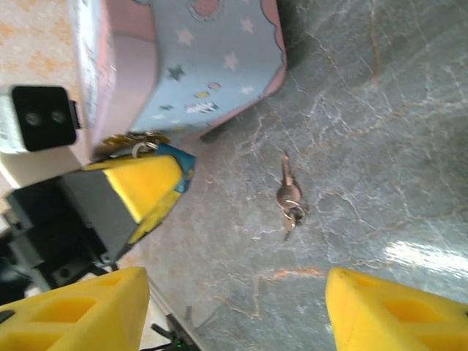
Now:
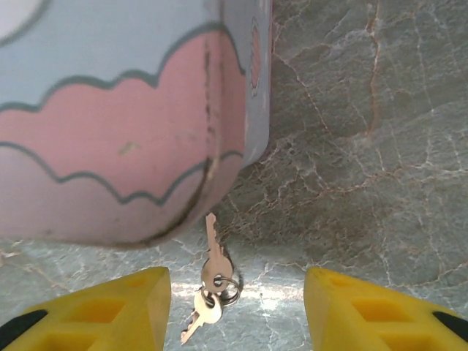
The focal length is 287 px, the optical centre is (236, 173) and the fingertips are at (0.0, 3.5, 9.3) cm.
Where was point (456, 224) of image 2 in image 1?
[465, 158]
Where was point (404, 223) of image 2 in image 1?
[413, 158]
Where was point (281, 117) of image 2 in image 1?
[315, 79]
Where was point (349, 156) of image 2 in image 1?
[363, 102]
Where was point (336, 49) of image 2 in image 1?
[342, 13]
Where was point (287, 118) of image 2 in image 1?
[319, 79]
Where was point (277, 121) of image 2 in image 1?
[313, 83]
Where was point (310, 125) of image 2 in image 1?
[333, 81]
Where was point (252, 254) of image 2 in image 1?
[311, 184]
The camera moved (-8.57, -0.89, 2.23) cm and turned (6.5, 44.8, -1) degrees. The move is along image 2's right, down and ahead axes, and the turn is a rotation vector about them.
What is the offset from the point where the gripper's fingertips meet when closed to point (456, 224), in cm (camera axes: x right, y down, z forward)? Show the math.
In image 1: (465, 158)
Lens distortion: small
Corrected for the turn = (465, 158) rotated by (-6.5, -44.8, 1) degrees = (205, 193)
Shift in x = 205 - 456 = -251 px
Pixels from centre = 205 - 236 = -31 px
Depth = (focal length × move right - pixels from centre × move ahead) / shift = (287 × (-8.57) - (-31) × 2.23) / (-251) = (-2459.59 - (-69.13)) / (-251) = -2390.46 / (-251) = 9.5 cm
Right of the camera = (x - centre x) × depth / focal length = (456 - 236) × 9.5 / 287 = 7.3 cm
Down from the camera = (y - centre y) × depth / focal length = (224 - 173) × 9.5 / 287 = 1.7 cm
Offset = (right, down, depth) - fingertips = (7.3, 1.7, 9.5) - (0.0, 3.5, 9.3) = (7.3, -1.8, 0.2) cm
Would the fingertips close on that exact spot? no
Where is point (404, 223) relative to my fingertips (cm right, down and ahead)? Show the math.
In image 1: (413, 158)
Lens distortion: small
Corrected for the turn = (413, 158) rotated by (-6.5, -44.8, 1) degrees = (169, 193)
Shift in x = 169 - 404 = -235 px
Pixels from centre = 169 - 236 = -67 px
Depth = (focal length × move right - pixels from centre × move ahead) / shift = (287 × (-8.57) - (-67) × 2.23) / (-235) = (-2459.59 - (-149.41)) / (-235) = -2310.18 / (-235) = 9.8 cm
Right of the camera = (x - centre x) × depth / focal length = (404 - 236) × 9.8 / 287 = 5.7 cm
Down from the camera = (y - centre y) × depth / focal length = (223 - 173) × 9.8 / 287 = 1.7 cm
Offset = (right, down, depth) - fingertips = (5.7, 1.7, 9.8) - (0.0, 3.5, 9.3) = (5.7, -1.8, 0.5) cm
Would the fingertips close on that exact spot? no
